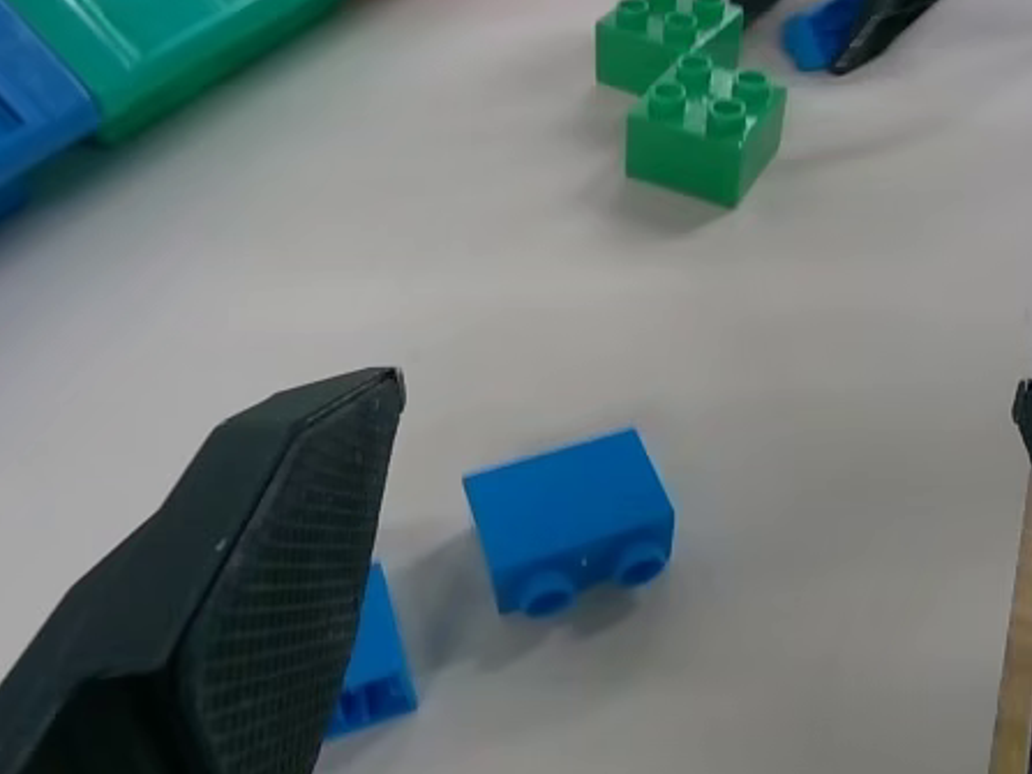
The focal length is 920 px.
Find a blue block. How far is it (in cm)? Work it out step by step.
Location: (571, 518)
Edges: (482, 553), (668, 499)
Size in pixels = sqrt((668 - 482)^2 + (553 - 499)^2) = 194 px
True size: about 3.1 cm
Distance from the camera = focal length * true size / size in pixels = 920 * 3.1 / 194 = 14.7 cm
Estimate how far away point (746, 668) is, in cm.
14.5
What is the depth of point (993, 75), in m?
0.27
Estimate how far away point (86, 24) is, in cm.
20.5
